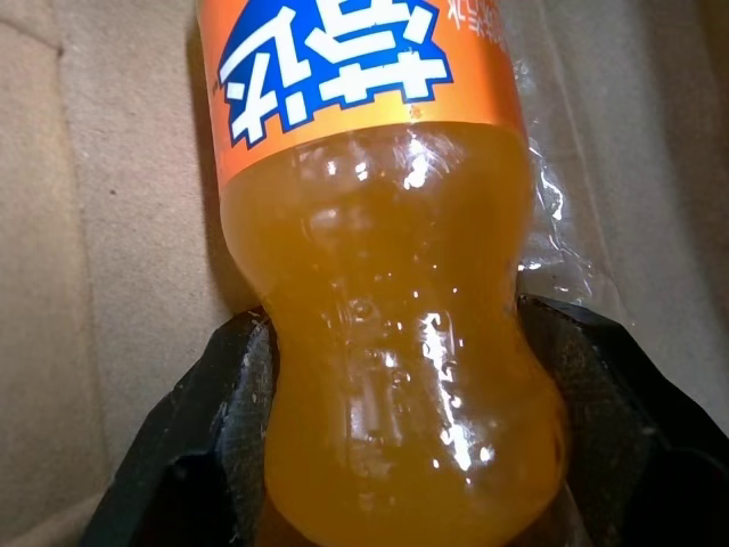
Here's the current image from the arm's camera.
From where the picture was taken, the surface at x=337, y=400 is about 7.4 cm away.
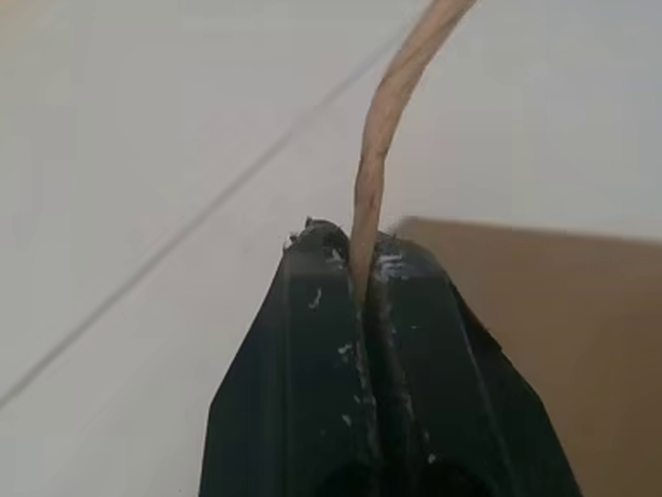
From where the picture was taken, the surface at x=307, y=237 is about 8.6 cm away.
